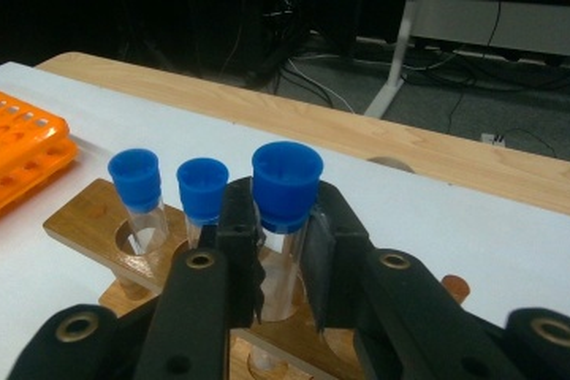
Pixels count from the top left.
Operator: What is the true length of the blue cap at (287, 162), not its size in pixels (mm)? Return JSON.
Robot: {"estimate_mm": 20}
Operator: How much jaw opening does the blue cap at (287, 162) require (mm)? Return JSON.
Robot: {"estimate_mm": 13}
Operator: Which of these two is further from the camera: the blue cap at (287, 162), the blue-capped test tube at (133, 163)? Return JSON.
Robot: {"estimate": "blue-capped test tube"}
